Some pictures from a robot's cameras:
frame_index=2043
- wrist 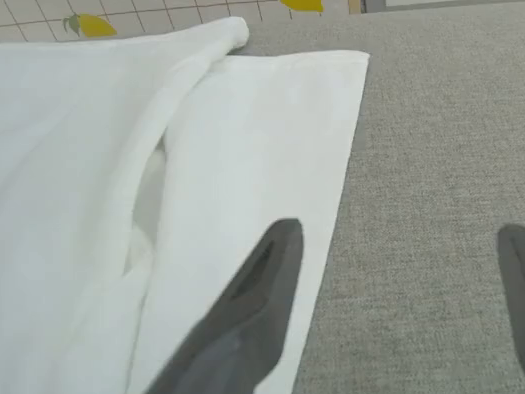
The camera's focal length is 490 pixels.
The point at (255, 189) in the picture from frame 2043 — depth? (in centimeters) 18.0 cm.
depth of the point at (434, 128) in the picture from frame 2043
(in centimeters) 19.4 cm.
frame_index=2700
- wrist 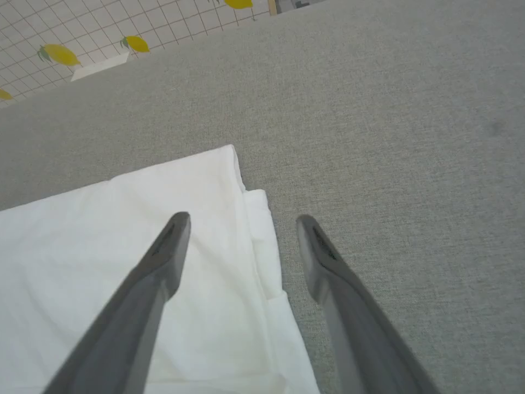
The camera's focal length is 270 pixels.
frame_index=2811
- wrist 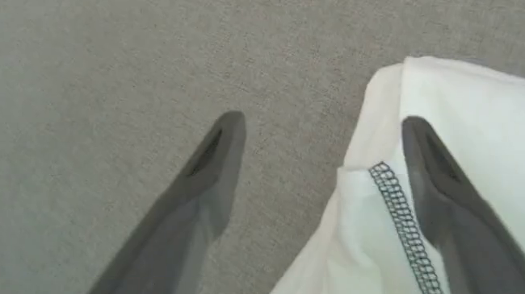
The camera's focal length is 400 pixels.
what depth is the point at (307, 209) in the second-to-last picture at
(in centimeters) 18.3 cm.
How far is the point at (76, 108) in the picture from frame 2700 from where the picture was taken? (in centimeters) 30.5 cm.
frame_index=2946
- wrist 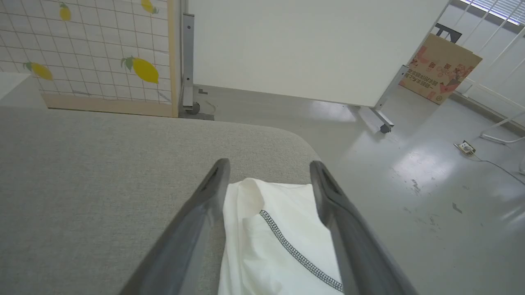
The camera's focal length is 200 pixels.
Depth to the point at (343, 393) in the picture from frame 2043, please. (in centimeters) 12.0 cm.
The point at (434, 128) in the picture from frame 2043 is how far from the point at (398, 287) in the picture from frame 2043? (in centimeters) 8.4 cm.
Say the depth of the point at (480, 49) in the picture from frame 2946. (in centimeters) 210.6 cm.
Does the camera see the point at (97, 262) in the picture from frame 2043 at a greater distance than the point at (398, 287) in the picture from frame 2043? Yes.
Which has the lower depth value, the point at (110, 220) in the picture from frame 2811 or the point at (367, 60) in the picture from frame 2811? The point at (367, 60) in the picture from frame 2811.
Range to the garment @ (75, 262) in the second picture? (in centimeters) 19.3 cm.
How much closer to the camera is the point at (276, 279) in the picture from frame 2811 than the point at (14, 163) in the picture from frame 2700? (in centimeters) 9.2 cm.
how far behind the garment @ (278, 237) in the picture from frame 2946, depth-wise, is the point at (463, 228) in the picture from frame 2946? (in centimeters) 63.2 cm.
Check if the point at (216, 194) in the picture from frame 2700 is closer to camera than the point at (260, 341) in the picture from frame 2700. No.
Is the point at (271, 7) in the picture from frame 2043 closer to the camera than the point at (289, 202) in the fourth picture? No.
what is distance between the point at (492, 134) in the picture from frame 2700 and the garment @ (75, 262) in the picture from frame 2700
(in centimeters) 31.8 cm.
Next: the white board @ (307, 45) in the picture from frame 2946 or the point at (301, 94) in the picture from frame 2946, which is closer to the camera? The white board @ (307, 45) in the picture from frame 2946.
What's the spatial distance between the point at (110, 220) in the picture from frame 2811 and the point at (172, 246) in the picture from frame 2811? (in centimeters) 18.3 cm.
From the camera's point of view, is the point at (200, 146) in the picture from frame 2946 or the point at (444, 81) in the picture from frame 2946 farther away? The point at (444, 81) in the picture from frame 2946.
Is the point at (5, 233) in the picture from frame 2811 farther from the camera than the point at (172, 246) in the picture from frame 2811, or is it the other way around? The point at (5, 233) in the picture from frame 2811.
